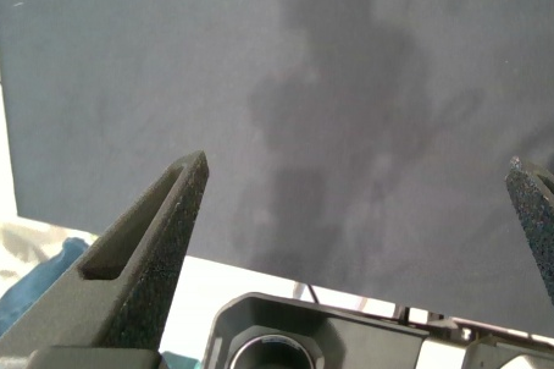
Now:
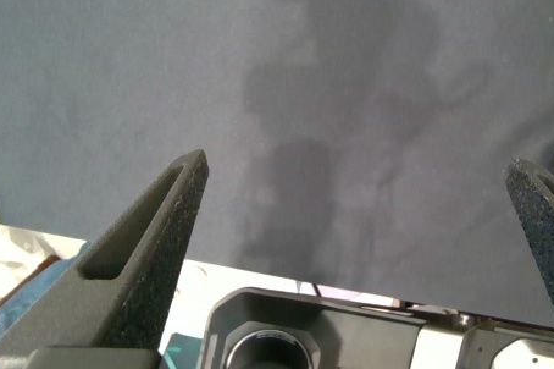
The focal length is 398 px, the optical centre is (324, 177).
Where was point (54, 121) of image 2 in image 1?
[82, 115]
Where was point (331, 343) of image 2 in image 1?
[335, 352]
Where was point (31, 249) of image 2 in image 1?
[25, 258]
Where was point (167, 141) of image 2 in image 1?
[190, 138]
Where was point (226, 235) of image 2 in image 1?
[239, 234]
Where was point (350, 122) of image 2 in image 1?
[367, 127]
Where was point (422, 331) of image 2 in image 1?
[426, 343]
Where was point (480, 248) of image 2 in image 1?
[486, 256]
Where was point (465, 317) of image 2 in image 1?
[467, 330]
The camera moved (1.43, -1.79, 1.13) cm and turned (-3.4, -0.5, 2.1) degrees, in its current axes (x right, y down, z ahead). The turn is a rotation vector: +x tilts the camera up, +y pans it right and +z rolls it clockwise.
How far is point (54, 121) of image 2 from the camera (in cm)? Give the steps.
Same point in image 1: (82, 115)
Lens distortion: small
Without the rotation = (82, 115) rotated by (3.4, 0.5, -2.1) degrees = (82, 100)
Parallax in x = 82 - 54 = 28 px
Pixels from centre = 82 - 324 = -242 px
Depth = (focal length * move right - pixels from centre * move ahead) / parallax = (398 * 1.43 - (-242) * 1.13) / 28 = (569.14 - (-273.46)) / 28 = 842.6 / 28 = 30.1 cm
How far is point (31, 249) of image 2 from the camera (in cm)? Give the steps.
Same point in image 1: (25, 258)
Lens distortion: small
Without the rotation = (25, 258) rotated by (3.4, 0.5, -2.1) degrees = (36, 244)
Parallax in x = 36 - 31 = 5 px, too small to triangulate
Estimated depth ≈ 138.3 cm
